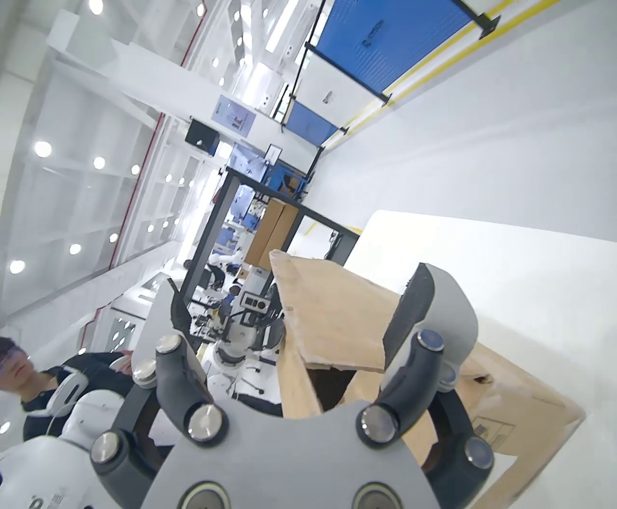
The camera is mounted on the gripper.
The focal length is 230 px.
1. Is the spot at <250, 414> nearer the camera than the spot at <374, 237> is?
yes
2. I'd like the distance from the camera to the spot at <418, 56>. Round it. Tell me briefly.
Estimated at 79 inches.
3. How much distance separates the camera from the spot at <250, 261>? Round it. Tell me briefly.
Close to 41 inches.
